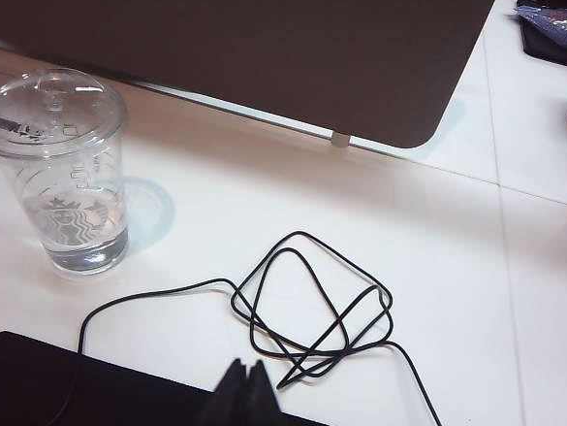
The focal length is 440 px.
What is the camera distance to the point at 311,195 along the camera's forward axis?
48.2 centimetres

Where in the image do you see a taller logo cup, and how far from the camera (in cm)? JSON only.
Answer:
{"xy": [68, 170], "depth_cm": 29.0}

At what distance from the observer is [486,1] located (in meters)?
0.371

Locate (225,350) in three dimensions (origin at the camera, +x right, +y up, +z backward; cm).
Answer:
(-4.6, -10.8, -34.9)

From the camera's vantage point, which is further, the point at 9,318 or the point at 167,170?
the point at 167,170

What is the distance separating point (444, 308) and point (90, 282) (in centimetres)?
31.1

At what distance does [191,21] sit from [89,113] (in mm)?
216

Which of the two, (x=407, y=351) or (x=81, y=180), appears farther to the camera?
(x=407, y=351)

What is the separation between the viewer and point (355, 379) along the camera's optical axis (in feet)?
1.132

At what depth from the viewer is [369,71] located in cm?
45.0

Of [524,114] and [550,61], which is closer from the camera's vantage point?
[524,114]

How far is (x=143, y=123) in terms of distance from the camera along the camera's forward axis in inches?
20.96

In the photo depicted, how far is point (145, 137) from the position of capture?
20.30 inches

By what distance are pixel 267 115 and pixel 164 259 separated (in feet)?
0.843

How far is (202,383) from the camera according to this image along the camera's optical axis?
1.080ft

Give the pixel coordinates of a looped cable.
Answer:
[305,307]

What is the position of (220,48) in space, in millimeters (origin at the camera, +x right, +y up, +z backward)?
(-69, 180, -480)

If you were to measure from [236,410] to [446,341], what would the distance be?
33.6 centimetres

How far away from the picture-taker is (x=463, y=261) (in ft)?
1.453
